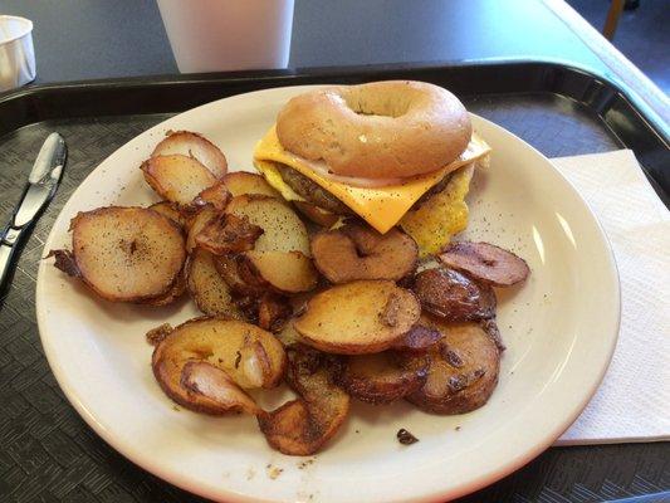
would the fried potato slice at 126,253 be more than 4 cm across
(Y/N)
Y.
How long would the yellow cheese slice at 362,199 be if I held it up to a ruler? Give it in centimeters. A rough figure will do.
11 cm.
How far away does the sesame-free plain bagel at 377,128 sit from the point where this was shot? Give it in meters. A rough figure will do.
0.43 m.
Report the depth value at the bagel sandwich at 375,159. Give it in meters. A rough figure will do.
0.43 m.
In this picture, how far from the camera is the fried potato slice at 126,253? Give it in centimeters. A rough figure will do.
40 cm.
